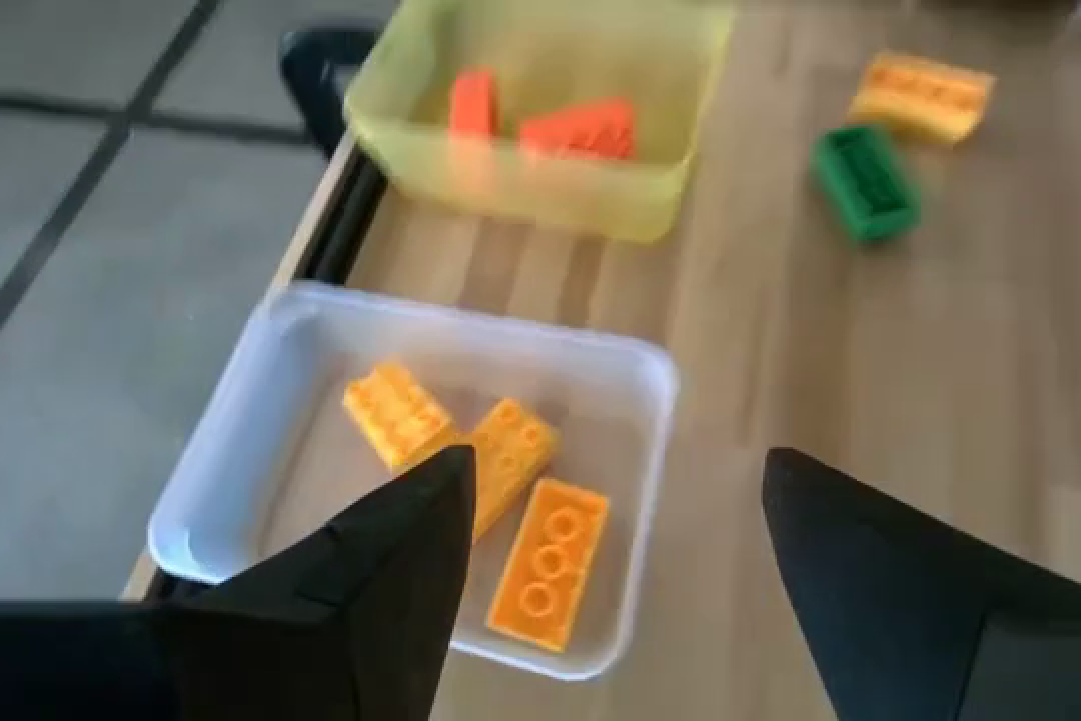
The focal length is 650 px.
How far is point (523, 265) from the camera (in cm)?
36.7
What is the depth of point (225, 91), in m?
1.744
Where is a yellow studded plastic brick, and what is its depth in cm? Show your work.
Location: (549, 563)
Endpoints: (523, 640), (578, 488)
Size in the image = sqrt((578 - 523)**2 + (640 - 488)**2) = 162 px
Physical size ~ 6.5 cm
Depth = focal length * physical size / size in the image = 650 * 6.5 / 162 = 26.1 cm
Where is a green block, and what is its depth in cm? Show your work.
Location: (869, 189)
Endpoints: (831, 200), (899, 164)
Size in the image = sqrt((899 - 831)**2 + (200 - 164)**2) = 77 px
Physical size ~ 4.0 cm
Depth = focal length * physical size / size in the image = 650 * 4.0 / 77 = 33.8 cm
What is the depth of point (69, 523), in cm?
122.6
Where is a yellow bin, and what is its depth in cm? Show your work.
Location: (571, 51)
Endpoints: (365, 63), (697, 126)
Size in the image = sqrt((697 - 365)**2 + (126 - 63)**2) = 338 px
Physical size ~ 19.8 cm
Depth = focal length * physical size / size in the image = 650 * 19.8 / 338 = 38.1 cm
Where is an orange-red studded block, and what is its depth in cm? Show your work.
Location: (589, 129)
Endpoints: (521, 129), (633, 129)
Size in the image = 633 - 521 = 112 px
Physical size ~ 6.4 cm
Depth = focal length * physical size / size in the image = 650 * 6.4 / 112 = 37.1 cm
